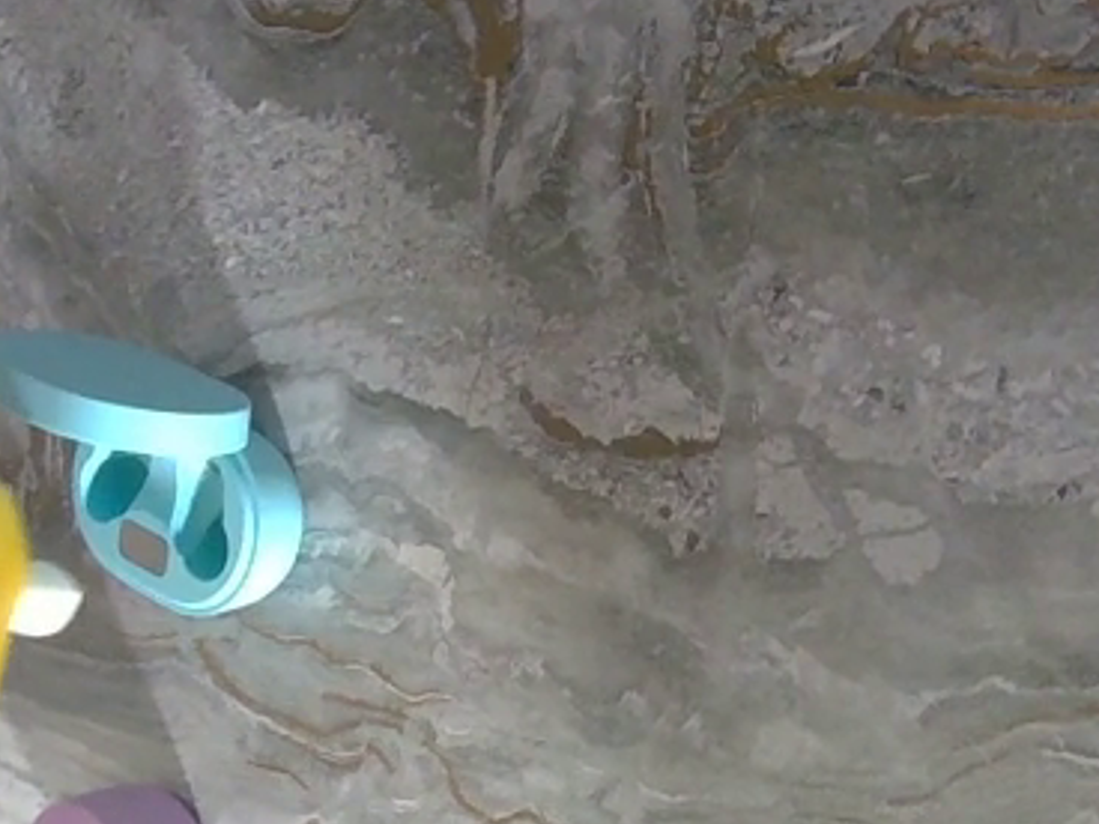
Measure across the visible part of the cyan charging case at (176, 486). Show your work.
True size ≈ 6.3 cm
Opposite edges: (65, 332), (257, 598)
Apparent size = √((257 - 65)² + (598 - 332)²) = 328 px
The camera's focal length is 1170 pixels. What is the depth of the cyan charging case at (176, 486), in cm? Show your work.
Depth = focal length · true size / apparent size = 1170 · 6.3 / 328 = 22.5 cm
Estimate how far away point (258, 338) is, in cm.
24.6
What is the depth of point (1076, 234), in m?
0.160
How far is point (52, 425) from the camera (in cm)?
19.9
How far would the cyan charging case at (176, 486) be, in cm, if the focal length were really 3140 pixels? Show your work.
Depth = focal length · true size / apparent size = 3140 · 6.3 / 328 = 60.3 cm
